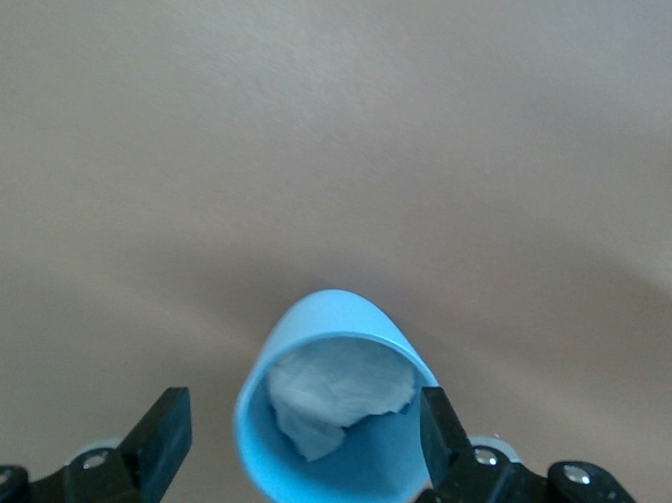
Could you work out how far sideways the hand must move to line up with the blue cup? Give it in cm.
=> Right: 3.0 centimeters.
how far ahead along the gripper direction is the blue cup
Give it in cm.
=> Approx. 3.5 centimeters.
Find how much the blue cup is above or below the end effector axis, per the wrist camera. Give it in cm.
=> Down: 4.9 centimeters.
